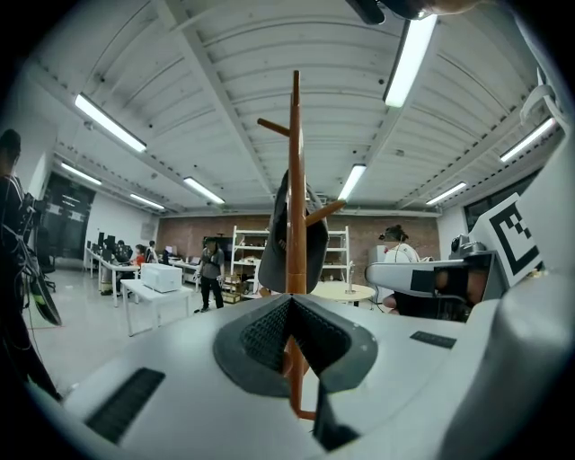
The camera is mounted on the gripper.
Would you say the stand at (294, 179) lies more than 0.11 m from where the camera is? Answer yes or no.
=> yes
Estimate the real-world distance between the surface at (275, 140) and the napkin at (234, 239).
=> not in view
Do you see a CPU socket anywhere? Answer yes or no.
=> no
